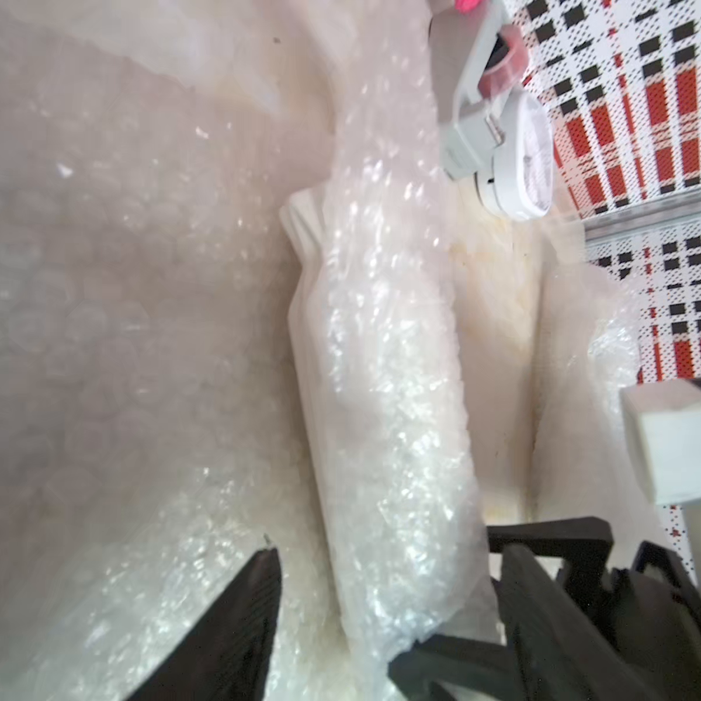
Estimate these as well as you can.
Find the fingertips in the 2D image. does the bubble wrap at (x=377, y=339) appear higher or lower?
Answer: higher
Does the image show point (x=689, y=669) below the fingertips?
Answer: yes
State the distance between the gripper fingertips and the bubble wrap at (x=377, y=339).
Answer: 6.6 centimetres
